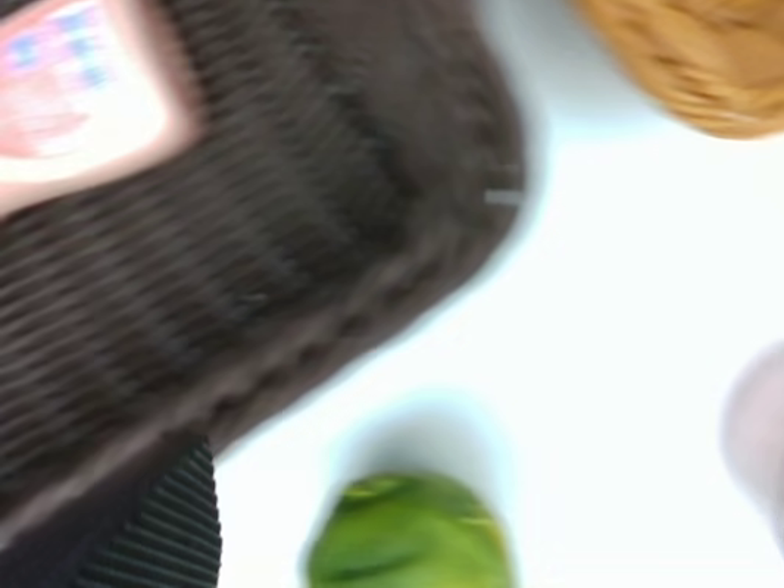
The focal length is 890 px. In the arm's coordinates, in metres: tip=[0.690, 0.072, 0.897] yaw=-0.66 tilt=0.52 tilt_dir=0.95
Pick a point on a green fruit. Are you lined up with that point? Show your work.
Green fruit: pixel (400, 529)
Going straight down, the gripper lands at: (501, 393)
Gap right in the image ≈ -0.027 m
Gap up in the image ≈ -0.032 m
Image right, in the arm's axes = (cos(yaw), sin(yaw)) = (cos(-0.66), sin(-0.66)) = (0.790, -0.613)
Image up, in the arm's axes = (-sin(yaw), cos(yaw)) = (0.613, 0.790)
Move = gap right × image right + gap up × image up = -0.027 × (0.790, -0.613) + (-0.032) × (0.613, 0.790) = (-0.041, -0.009) m
Target = tip + move = (0.690, 0.072) + (-0.041, -0.009) = (0.649, 0.063) m
Distance to move = √((-0.041)² + (-0.009)²) = 0.042 m
Lined up (within 0.02 m)? 0.042 ≥ 0.02, so no
